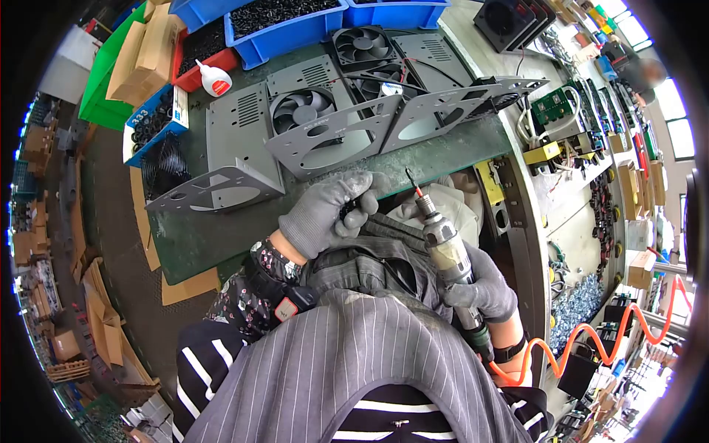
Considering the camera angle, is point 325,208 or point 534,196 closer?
point 325,208

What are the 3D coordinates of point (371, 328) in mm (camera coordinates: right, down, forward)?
(14, 93, 195)

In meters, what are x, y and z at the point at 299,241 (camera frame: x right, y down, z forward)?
(-0.062, 0.014, 0.245)

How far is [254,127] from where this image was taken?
0.297m

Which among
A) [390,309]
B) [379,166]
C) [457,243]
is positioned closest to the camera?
[390,309]

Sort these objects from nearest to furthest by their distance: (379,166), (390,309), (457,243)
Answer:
(390,309) → (457,243) → (379,166)

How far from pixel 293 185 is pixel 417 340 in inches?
10.00

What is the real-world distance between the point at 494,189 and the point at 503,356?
0.324 meters

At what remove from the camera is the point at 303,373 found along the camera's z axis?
16.1cm

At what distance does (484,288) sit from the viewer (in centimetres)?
21.5

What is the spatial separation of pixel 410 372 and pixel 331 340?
0.271 ft

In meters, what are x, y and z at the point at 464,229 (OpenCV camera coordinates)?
(0.230, 0.002, 0.445)

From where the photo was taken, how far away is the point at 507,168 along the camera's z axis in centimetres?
37.5

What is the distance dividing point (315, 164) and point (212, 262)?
0.751ft

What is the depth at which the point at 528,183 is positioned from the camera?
0.340 metres

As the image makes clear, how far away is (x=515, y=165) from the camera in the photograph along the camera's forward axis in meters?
0.346

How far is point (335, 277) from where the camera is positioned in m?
0.358

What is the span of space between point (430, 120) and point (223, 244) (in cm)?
37.6

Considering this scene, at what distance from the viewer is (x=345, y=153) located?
0.306 metres

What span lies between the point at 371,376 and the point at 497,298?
16.1 cm

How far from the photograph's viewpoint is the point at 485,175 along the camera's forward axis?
40.7 centimetres
